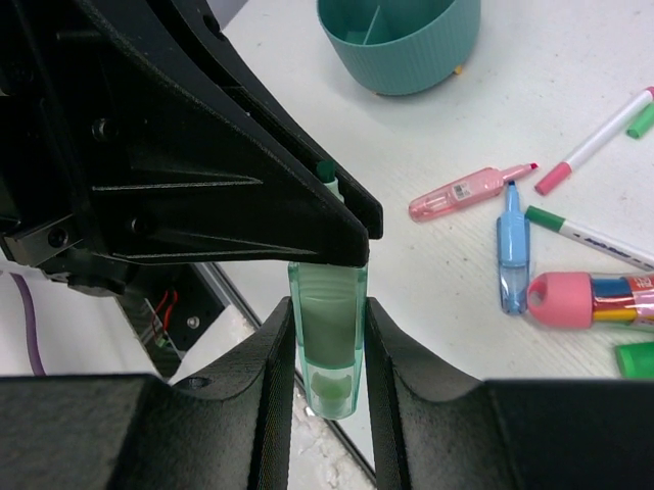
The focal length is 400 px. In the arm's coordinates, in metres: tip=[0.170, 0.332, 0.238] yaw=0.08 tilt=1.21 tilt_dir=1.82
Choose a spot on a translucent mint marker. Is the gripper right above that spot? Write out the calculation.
Translucent mint marker: pixel (329, 342)
Going straight down, the gripper lands at: (331, 299)
Error right in the image ≈ 0.004 m
Error up in the image ≈ -0.016 m
Image right, in the arm's axes = (cos(yaw), sin(yaw)) = (cos(0.08), sin(0.08)) = (0.997, 0.080)
Image up, in the arm's axes = (-sin(yaw), cos(yaw)) = (-0.080, 0.997)
Move = error right × image right + error up × image up = 0.004 × (0.997, 0.080) + (-0.016) × (-0.080, 0.997) = (0.005, -0.016) m
Target = tip + move = (0.170, 0.332) + (0.005, -0.016) = (0.175, 0.316) m
Distance to move = √(0.005² + (-0.016)²) = 0.017 m
Lined up (within 0.02 m)? 0.017 < 0.02, so yes
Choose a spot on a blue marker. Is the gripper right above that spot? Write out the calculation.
Blue marker: pixel (511, 250)
Going straight down, the gripper lands at: (331, 299)
Error right in the image ≈ 0.068 m
Error up in the image ≈ 0.072 m
Image right, in the arm's axes = (cos(yaw), sin(yaw)) = (cos(0.08), sin(0.08)) = (0.997, 0.080)
Image up, in the arm's axes = (-sin(yaw), cos(yaw)) = (-0.080, 0.997)
Move = error right × image right + error up × image up = 0.068 × (0.997, 0.080) + 0.072 × (-0.080, 0.997) = (0.062, 0.077) m
Target = tip + move = (0.170, 0.332) + (0.062, 0.077) = (0.232, 0.409) m
Distance to move = √(0.062² + 0.077²) = 0.099 m
Lined up (within 0.02 m)? 0.099 ≥ 0.02, so no
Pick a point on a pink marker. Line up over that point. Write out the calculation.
Pink marker: pixel (465, 190)
Going straight down, the gripper lands at: (331, 299)
Error right in the image ≈ 0.036 m
Error up in the image ≈ 0.134 m
Image right, in the arm's axes = (cos(yaw), sin(yaw)) = (cos(0.08), sin(0.08)) = (0.997, 0.080)
Image up, in the arm's axes = (-sin(yaw), cos(yaw)) = (-0.080, 0.997)
Move = error right × image right + error up × image up = 0.036 × (0.997, 0.080) + 0.134 × (-0.080, 0.997) = (0.025, 0.136) m
Target = tip + move = (0.170, 0.332) + (0.025, 0.136) = (0.195, 0.468) m
Distance to move = √(0.025² + 0.136²) = 0.138 m
Already lined up (within 0.02 m)? 0.138 ≥ 0.02, so no
